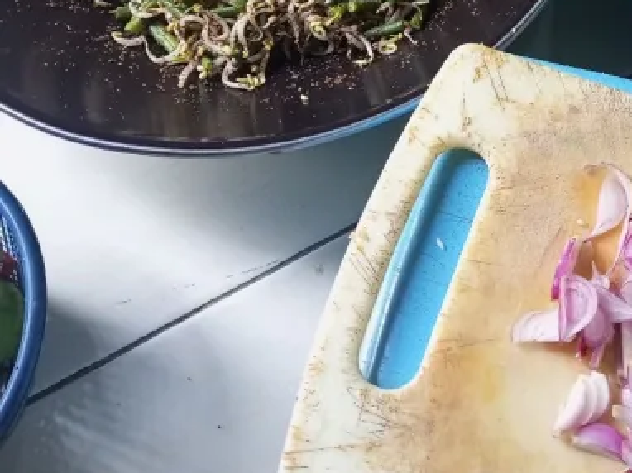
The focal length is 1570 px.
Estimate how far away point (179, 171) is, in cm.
66.5
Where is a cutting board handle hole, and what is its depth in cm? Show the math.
Location: (422, 268)
Opposite edges: (378, 386), (467, 151)
Size in pixels = √((467 − 378)² + (386 − 151)²) = 251 px
Physical size ≈ 9.0 cm
Distance from the camera = focal length × physical size / size in pixels = 1570 × 9.0 / 251 = 56.3 cm
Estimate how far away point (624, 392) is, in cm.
53.0
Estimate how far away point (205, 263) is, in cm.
64.7
